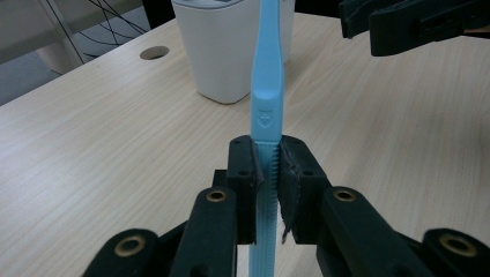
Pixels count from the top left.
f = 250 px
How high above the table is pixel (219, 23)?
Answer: approximately 10 cm
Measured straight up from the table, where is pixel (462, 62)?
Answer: approximately 0 cm
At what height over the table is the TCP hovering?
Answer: approximately 10 cm
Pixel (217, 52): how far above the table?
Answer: approximately 7 cm
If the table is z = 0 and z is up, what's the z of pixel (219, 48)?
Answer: approximately 7 cm
